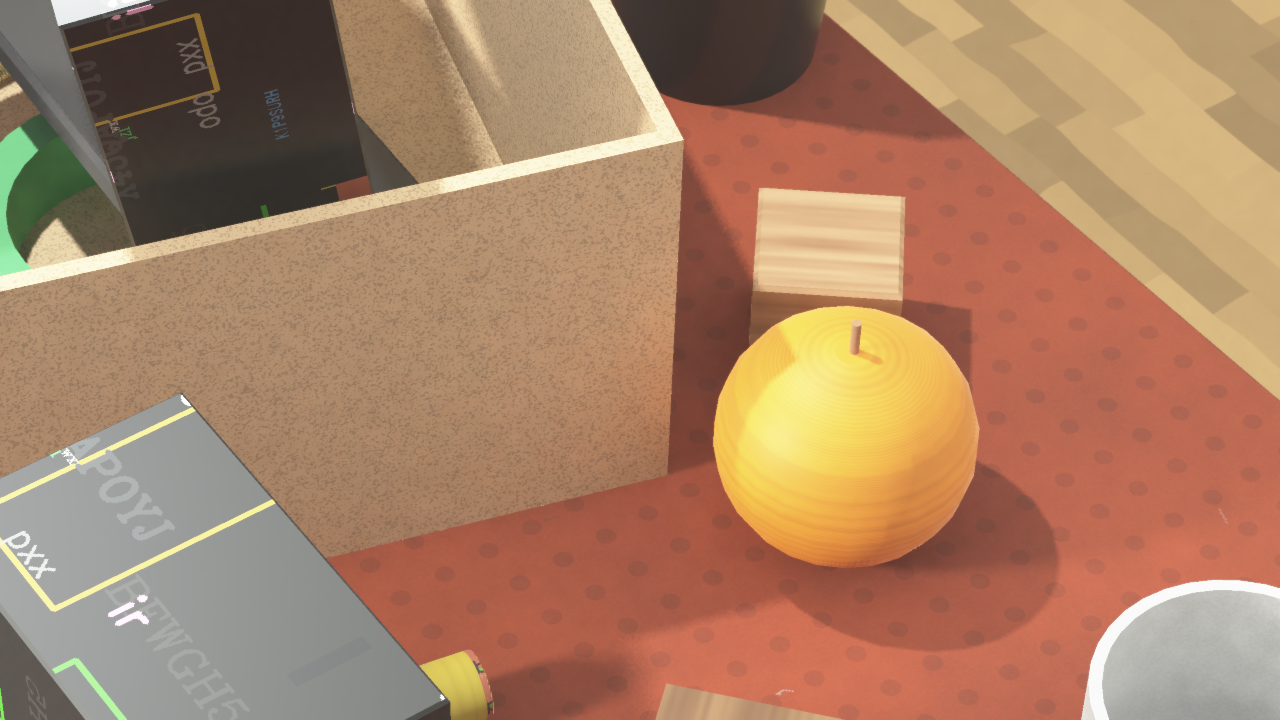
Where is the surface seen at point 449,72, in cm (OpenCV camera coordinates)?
(-5.5, -8.3, 116.8)

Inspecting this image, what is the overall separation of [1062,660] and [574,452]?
0.446 ft

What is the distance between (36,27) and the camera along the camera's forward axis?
110.1cm

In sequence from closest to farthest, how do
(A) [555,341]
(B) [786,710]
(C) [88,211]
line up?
(B) [786,710], (A) [555,341], (C) [88,211]

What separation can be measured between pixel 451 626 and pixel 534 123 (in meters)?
0.150

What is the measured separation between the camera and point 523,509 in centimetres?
105.4

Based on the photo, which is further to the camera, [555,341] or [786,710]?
[555,341]

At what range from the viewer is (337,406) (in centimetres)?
100.2

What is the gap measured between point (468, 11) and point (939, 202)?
0.469ft

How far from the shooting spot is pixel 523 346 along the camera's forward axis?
39.78 inches

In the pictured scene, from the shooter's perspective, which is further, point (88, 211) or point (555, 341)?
point (88, 211)

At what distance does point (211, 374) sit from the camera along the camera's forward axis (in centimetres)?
97.9

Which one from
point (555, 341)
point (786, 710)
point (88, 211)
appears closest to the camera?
point (786, 710)

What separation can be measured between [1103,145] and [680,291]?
122.1 cm

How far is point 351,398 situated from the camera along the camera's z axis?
1.002 meters

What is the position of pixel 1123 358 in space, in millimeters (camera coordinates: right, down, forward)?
(131, 0, 1099)

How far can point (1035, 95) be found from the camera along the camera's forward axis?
7.644 feet

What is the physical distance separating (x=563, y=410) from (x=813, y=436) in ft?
0.229

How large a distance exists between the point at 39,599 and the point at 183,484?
41mm

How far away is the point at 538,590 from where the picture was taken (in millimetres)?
1035

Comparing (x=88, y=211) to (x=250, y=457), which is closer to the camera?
(x=250, y=457)

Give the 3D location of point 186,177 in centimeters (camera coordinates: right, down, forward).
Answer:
(-10.6, -4.3, 94.7)

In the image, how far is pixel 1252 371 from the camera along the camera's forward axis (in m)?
2.181
